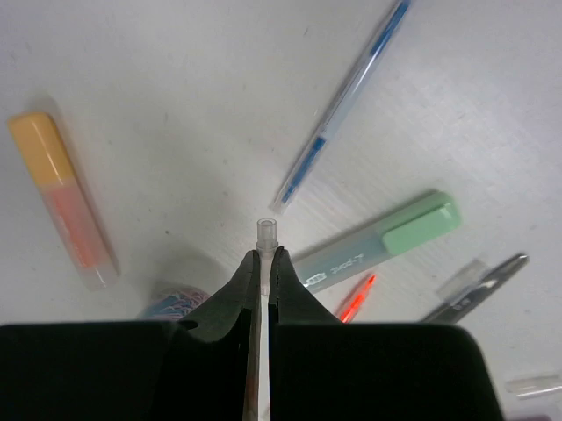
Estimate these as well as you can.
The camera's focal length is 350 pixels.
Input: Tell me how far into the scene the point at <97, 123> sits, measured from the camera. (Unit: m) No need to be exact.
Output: 0.21 metres.
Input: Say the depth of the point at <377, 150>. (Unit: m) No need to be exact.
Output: Looks like 0.20 metres.
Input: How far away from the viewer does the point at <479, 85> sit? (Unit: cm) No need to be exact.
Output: The depth is 18 centimetres.
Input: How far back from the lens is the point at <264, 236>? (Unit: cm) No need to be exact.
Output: Looks like 14 centimetres.
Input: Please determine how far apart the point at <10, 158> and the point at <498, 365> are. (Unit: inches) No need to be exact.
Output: Around 14 inches, point to point.
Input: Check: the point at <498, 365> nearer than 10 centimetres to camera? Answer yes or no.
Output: no
